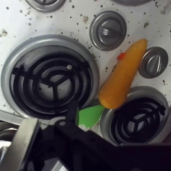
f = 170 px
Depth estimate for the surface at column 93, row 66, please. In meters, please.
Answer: 0.248 meters
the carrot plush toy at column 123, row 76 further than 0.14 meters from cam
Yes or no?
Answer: yes
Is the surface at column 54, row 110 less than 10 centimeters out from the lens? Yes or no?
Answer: no
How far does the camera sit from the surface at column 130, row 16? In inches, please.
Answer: 9.4 inches
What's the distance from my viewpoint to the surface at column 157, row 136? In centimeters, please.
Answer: 36.1 centimeters
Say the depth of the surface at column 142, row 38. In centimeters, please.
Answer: 25.9 centimeters
